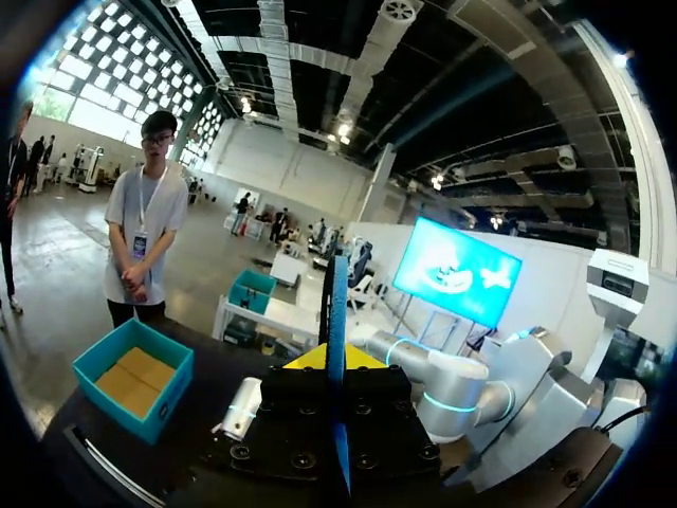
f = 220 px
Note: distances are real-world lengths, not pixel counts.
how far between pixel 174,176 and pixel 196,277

Straight line: 2.77 metres.

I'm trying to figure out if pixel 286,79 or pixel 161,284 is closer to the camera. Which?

Pixel 161,284 is closer to the camera.

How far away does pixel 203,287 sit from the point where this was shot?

Its depth is about 2.95 metres.

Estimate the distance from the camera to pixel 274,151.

Around 7.74 metres.

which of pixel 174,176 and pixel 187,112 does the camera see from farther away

Pixel 187,112 is the farther one.

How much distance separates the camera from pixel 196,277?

It's 3.13 metres away.

